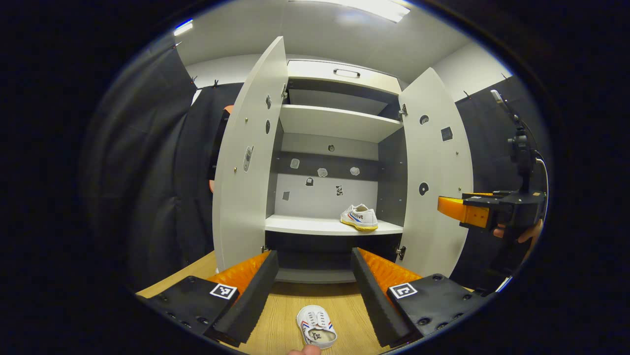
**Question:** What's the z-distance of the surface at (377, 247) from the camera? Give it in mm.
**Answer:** Around 607 millimetres.

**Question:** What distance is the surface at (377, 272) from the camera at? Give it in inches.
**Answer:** I'd say 3.7 inches.

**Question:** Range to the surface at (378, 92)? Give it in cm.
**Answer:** Somewhere near 51.2 centimetres.

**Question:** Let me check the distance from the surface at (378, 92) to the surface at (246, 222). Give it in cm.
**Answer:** I'd say 67.6 centimetres.

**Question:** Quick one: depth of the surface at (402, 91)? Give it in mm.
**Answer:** 478 millimetres from the camera.

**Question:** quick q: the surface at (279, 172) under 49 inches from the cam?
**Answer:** yes

